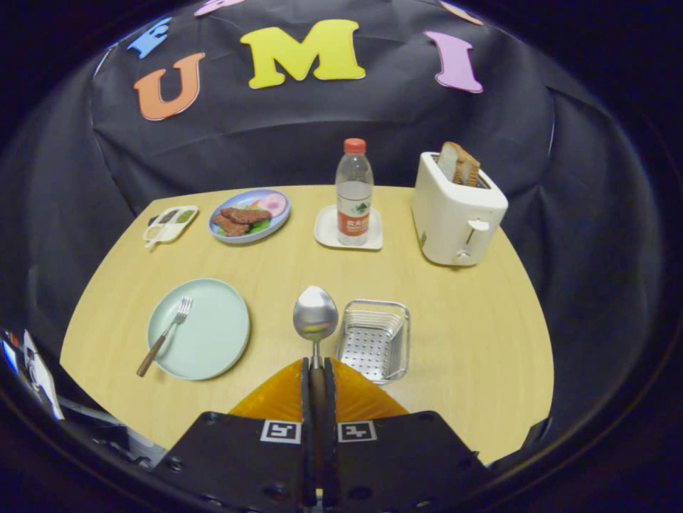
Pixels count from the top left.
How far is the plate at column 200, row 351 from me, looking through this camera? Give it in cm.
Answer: Approximately 30.5 cm.
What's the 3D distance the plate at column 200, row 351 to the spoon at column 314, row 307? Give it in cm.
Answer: roughly 26.2 cm
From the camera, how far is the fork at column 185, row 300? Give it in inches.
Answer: Roughly 14.7 in.
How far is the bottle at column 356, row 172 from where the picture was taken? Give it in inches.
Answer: 12.2 in, roughly.
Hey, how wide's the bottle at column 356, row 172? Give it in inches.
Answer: roughly 2.2 in
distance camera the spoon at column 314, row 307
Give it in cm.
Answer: It's roughly 17.0 cm from the lens.
